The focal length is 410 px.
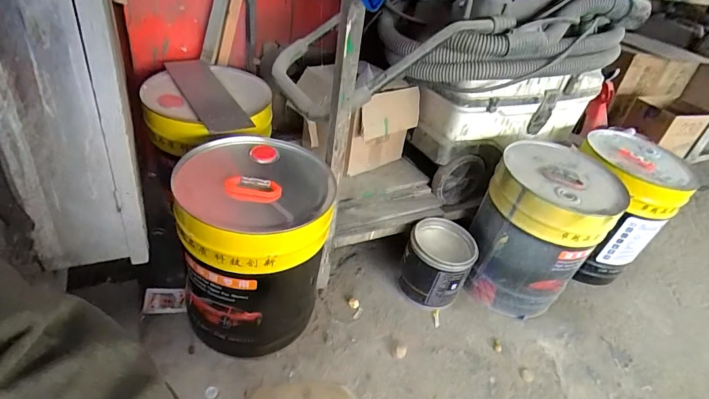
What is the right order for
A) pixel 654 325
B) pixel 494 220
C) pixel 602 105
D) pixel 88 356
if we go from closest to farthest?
1. pixel 88 356
2. pixel 494 220
3. pixel 654 325
4. pixel 602 105

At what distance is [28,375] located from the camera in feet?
0.81

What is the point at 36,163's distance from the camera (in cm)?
50.6

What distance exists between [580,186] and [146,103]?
871 millimetres

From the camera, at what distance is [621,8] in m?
0.80

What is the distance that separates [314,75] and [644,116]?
3.946ft

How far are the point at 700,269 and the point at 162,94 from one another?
1.55m

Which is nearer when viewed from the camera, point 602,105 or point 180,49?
point 180,49

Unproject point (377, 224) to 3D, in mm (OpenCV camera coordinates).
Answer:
(51, 57, 918)

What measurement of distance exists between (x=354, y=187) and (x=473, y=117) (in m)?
0.32

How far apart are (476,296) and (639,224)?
0.41 m

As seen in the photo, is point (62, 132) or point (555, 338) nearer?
point (62, 132)

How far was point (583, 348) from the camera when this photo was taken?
0.94 meters

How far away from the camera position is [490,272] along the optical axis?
94.2 centimetres

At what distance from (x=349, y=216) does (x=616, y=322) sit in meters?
0.72

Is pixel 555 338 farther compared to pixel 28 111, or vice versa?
pixel 555 338

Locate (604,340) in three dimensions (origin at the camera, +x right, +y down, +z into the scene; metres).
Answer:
(0.595, 0.334, 0.962)

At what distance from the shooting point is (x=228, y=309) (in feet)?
2.25

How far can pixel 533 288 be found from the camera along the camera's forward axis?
0.91 m

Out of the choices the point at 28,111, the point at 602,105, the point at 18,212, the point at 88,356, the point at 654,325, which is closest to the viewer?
the point at 88,356

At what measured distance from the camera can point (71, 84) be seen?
0.47m

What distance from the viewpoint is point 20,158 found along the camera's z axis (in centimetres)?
49.5

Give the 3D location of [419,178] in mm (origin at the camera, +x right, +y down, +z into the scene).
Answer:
(164, -52, 1019)
